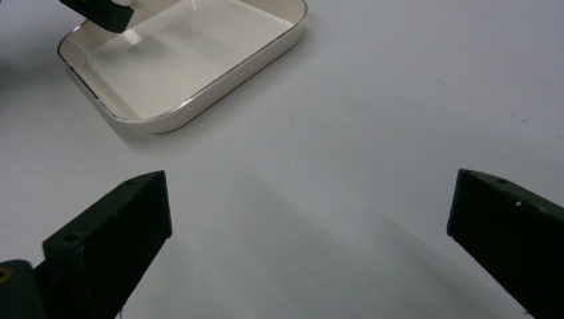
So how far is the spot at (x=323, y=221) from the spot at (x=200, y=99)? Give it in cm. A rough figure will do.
The distance is about 10 centimetres.
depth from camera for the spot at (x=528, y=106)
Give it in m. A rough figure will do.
That's 0.15 metres.
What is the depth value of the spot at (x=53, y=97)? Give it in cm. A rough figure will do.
It's about 21 centimetres away.
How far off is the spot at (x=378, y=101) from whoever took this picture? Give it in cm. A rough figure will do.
It's 16 centimetres away.
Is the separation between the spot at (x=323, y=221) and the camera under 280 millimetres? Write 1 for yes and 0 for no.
1
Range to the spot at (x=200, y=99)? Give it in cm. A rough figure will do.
That's 16 centimetres.
